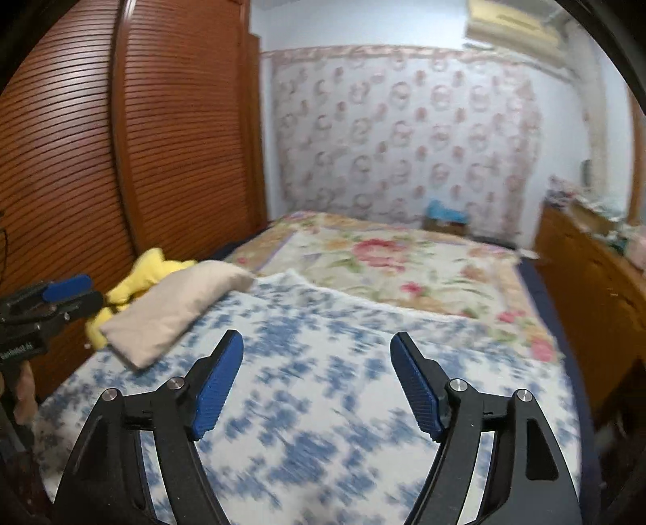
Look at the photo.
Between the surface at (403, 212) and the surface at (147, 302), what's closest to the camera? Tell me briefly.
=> The nearer one is the surface at (147, 302).
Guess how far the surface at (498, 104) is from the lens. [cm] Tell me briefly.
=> The surface at (498, 104) sits about 116.7 centimetres away.
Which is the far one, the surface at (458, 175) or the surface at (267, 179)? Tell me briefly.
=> The surface at (267, 179) is the more distant one.
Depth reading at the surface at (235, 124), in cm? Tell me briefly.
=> The camera is 101.8 centimetres from the surface at (235, 124).
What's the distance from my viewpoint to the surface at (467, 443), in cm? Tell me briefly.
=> 4.5 centimetres or so.
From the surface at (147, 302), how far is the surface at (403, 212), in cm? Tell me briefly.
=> Straight line: 192.5 centimetres.
